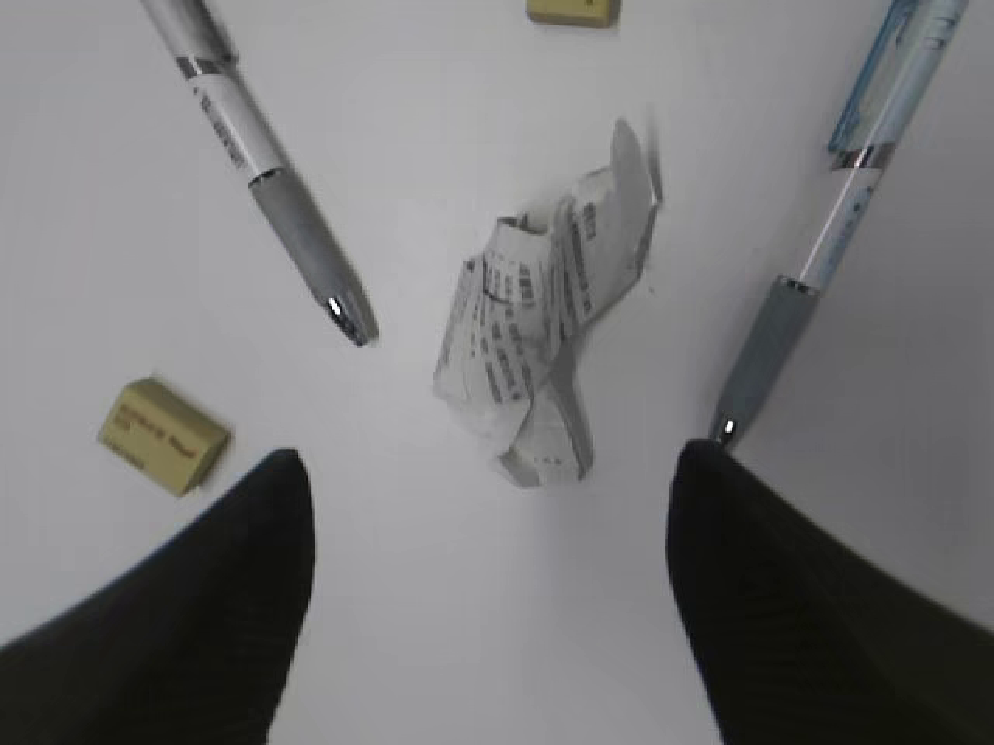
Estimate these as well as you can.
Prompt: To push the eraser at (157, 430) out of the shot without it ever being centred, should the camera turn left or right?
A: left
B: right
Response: B

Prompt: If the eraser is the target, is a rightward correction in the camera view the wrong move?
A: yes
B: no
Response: A

